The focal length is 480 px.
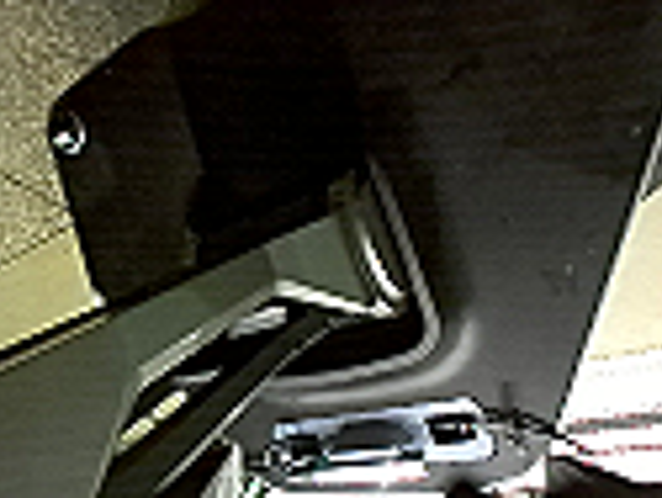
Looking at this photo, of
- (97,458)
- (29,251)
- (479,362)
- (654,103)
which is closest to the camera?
(97,458)

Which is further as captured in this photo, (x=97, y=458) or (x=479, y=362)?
(x=479, y=362)

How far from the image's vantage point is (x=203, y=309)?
241mm

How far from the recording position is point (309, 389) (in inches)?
19.68

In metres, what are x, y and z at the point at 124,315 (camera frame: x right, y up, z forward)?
(-0.088, -0.028, 0.203)

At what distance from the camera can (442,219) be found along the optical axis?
0.408 meters

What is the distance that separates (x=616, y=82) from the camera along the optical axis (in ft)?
1.128

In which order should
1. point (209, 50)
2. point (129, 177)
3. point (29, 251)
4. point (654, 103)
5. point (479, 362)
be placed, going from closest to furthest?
point (654, 103), point (479, 362), point (209, 50), point (129, 177), point (29, 251)

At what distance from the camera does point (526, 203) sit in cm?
38.3

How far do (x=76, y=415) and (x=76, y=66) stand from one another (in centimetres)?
89.5

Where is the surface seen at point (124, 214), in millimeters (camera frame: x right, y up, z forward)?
(-250, 42, 579)

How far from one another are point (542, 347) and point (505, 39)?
24.8 cm

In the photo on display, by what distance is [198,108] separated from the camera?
20.15 inches

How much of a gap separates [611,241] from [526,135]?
0.103m

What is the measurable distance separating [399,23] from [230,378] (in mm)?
311

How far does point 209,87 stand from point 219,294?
32.2 centimetres

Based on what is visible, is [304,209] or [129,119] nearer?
[304,209]

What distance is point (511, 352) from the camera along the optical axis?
0.408m

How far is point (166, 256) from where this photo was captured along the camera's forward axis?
1.840ft

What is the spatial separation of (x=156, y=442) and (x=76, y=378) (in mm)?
56

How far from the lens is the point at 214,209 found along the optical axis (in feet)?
1.701

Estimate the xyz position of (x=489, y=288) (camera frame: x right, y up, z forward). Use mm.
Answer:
(133, -34, 404)

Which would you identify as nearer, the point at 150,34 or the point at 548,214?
the point at 548,214
